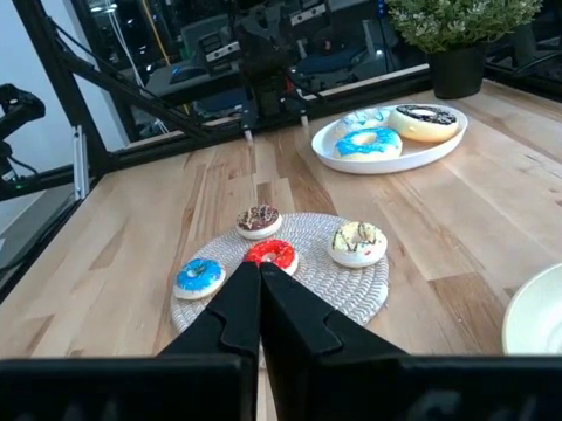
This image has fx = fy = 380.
Input: How far would my fingertips travel in a straight line to get to the red donut at <272, 250>?
Output: About 231 millimetres.
Input: How far would my fingertips travel in a straight line to get to the white plate at <420, 152>?
Output: About 394 millimetres.
Input: How far would my fingertips travel in a straight line to get to the blue donut at <386, 136>?
Output: About 418 millimetres.
